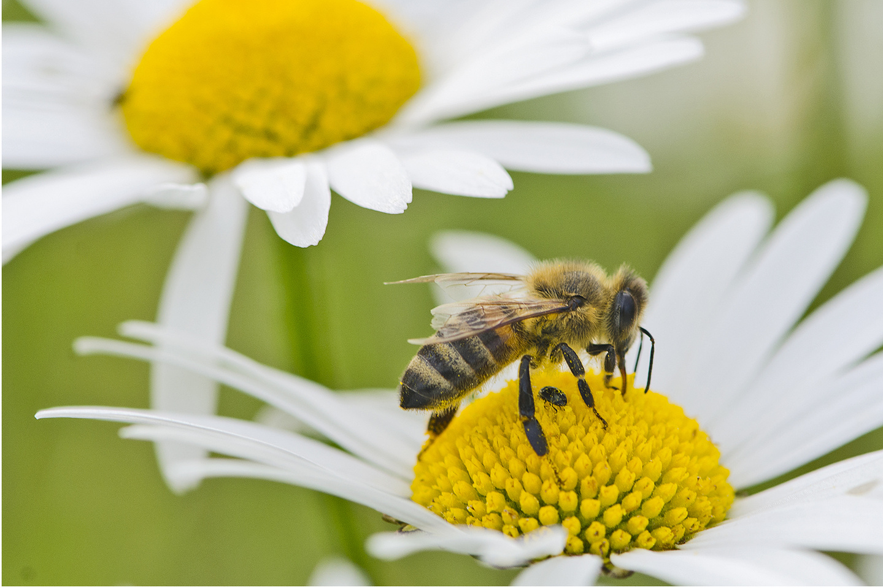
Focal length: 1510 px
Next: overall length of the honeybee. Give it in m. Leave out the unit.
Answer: 0.013
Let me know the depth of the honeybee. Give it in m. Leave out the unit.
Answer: 0.077
